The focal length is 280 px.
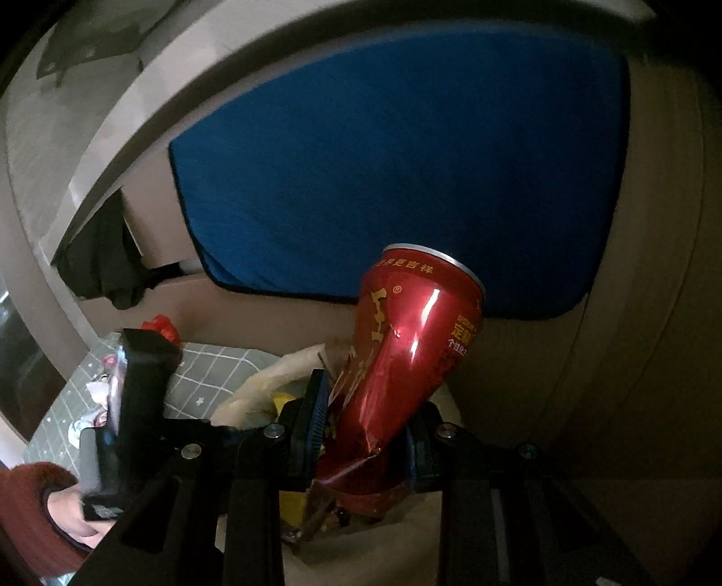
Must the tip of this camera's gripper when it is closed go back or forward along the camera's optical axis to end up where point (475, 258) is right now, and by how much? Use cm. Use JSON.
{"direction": "forward", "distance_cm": 4.9}

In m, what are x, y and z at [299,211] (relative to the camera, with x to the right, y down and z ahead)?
(-0.044, -0.069, 0.192)

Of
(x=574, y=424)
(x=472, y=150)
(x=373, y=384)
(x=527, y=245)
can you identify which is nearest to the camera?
(x=373, y=384)

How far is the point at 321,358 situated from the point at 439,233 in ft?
0.530

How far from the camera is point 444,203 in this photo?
0.529ft

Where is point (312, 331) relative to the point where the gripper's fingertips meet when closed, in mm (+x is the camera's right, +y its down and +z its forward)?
(-49, -10, 151)

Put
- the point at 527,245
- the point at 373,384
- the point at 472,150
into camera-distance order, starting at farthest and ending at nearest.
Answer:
the point at 527,245 > the point at 472,150 > the point at 373,384

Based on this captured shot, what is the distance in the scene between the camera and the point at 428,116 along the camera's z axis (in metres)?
0.130

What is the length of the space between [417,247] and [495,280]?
0.364 ft

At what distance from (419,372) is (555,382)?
243mm

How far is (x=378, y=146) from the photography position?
0.491 feet

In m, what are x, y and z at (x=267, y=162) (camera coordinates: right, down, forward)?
(-0.066, -0.102, 0.173)

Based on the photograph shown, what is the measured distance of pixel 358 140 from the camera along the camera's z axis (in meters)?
0.150

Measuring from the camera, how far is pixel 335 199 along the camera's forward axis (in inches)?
7.07

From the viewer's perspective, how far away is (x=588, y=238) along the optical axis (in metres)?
0.138

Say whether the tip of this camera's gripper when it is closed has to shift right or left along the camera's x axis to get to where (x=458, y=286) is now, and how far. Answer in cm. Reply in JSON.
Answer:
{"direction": "right", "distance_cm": 3.4}

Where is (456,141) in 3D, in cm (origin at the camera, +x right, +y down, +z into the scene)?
(5.7, -9.5, 13.4)

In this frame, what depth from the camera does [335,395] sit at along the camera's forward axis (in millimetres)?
101

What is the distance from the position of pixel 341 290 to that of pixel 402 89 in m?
0.160

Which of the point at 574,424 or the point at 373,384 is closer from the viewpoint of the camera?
the point at 373,384

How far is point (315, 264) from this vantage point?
219 millimetres

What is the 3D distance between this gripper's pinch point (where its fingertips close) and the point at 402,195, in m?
0.115

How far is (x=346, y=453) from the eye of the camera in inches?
3.36

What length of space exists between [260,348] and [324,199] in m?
0.219

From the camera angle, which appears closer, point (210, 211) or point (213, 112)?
point (213, 112)

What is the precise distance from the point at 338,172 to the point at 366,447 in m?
0.159
